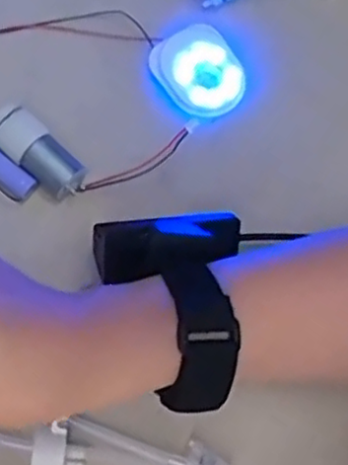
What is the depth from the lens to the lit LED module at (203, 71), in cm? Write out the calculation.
Edge pixels: (173, 34), (226, 113)
Physical span across the view ≈ 5.7 cm
Apparent span = sqrt((226 - 173)^2 + (113 - 34)^2) = 95 px
Focal length ≈ 670 px
Depth = focal length * physical span / apparent span = 670 * 5.7 / 95 = 40.2 cm
